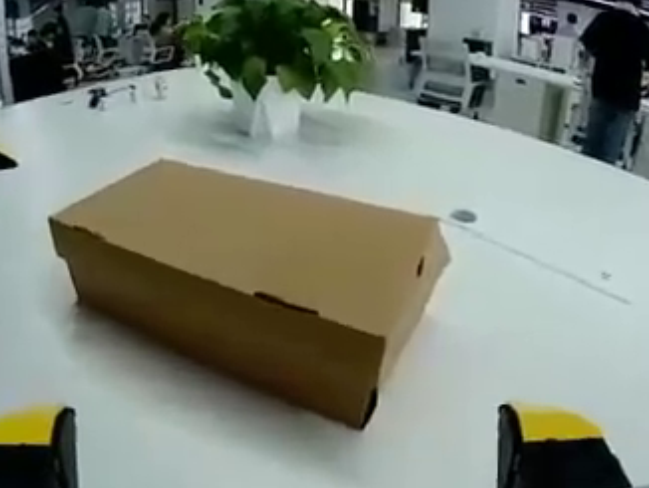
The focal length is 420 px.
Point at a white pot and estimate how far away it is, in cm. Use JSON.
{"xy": [267, 116], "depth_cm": 80.6}
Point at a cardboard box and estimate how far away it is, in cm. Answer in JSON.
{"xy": [293, 289], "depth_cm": 24.6}
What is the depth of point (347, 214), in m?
0.33
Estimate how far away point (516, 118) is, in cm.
276.0
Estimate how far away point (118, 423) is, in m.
0.25
